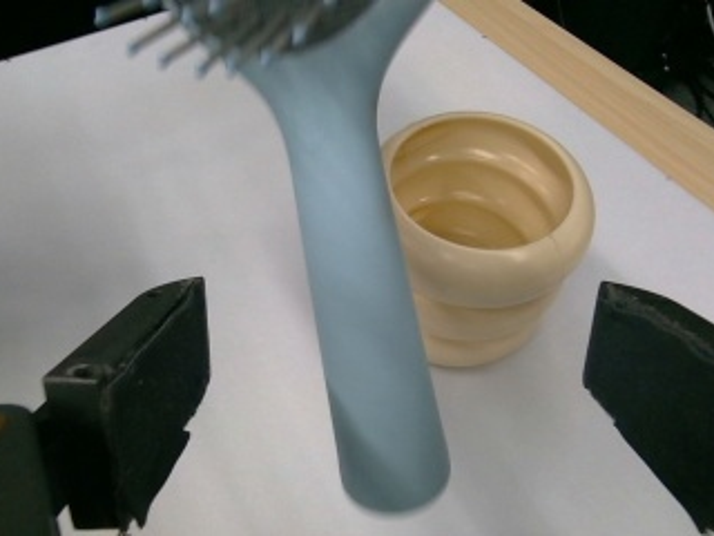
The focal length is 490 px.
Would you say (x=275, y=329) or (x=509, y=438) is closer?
(x=509, y=438)

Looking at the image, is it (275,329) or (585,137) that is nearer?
(275,329)

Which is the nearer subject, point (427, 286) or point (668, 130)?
point (427, 286)

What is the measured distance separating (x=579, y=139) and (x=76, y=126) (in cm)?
39.0

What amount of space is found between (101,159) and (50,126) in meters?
0.068

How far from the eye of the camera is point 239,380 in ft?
0.869

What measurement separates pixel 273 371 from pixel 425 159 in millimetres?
139

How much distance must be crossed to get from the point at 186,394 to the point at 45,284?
0.272m

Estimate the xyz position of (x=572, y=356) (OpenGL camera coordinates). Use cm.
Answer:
(11.8, -4.9, -26.8)

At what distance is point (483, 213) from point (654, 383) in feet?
0.596

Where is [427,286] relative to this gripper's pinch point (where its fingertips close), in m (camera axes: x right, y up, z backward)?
(0.022, -0.002, -0.092)

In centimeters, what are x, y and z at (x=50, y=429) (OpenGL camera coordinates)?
(-4.2, -2.2, -6.5)

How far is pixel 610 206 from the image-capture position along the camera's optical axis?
0.324 meters

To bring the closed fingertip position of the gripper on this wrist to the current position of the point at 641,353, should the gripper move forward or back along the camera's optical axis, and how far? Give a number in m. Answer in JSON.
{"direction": "back", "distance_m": 0.029}

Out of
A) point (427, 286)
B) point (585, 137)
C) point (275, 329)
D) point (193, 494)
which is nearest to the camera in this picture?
point (427, 286)

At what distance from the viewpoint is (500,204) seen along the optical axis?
0.251 metres

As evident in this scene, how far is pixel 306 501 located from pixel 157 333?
185 mm

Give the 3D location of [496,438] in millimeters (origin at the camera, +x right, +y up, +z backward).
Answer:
(70, -86, -245)

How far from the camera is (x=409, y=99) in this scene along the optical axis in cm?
39.0

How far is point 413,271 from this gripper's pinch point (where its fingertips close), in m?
0.090

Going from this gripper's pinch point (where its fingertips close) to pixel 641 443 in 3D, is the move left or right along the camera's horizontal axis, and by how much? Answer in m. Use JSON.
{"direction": "right", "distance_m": 0.043}

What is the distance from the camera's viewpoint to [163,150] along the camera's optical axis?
14.45 inches

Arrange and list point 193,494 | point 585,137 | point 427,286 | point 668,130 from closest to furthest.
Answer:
point 427,286 → point 193,494 → point 585,137 → point 668,130

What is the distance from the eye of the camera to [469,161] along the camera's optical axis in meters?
0.245

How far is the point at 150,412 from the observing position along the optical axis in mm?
75

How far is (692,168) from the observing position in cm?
36.8

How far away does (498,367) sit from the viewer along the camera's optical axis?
10.46 inches
